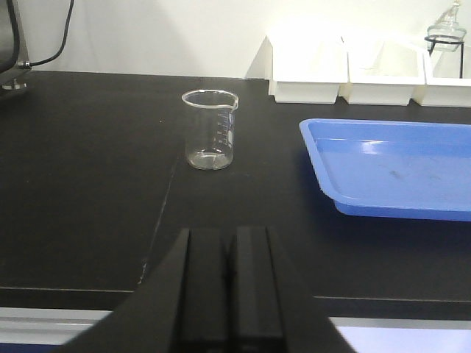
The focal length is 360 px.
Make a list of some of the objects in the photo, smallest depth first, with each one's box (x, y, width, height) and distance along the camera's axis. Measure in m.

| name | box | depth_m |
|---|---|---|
| black metal stand | [54, 227, 301, 126] | 0.083 |
| clear glass beaker | [182, 90, 56, 80] | 0.469 |
| blue plastic tray | [300, 119, 171, 102] | 0.527 |
| white plastic bin | [413, 46, 58, 61] | 0.766 |
| clear glass bottle | [427, 0, 40, 51] | 0.795 |
| black metal stand | [425, 35, 39, 44] | 0.803 |
| white plastic bin | [340, 36, 85, 69] | 0.916 |
| white plastic bin | [269, 37, 79, 67] | 0.954 |

